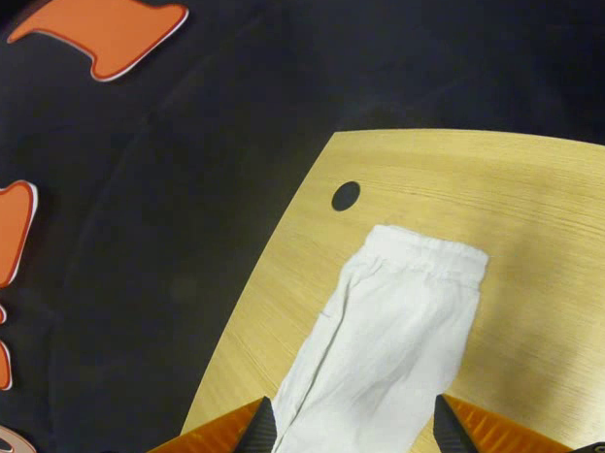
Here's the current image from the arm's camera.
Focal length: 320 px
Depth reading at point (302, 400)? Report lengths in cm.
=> ~29.9cm
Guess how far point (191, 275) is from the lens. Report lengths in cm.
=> ~46.9cm
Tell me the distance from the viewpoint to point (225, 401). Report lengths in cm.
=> ~43.4cm
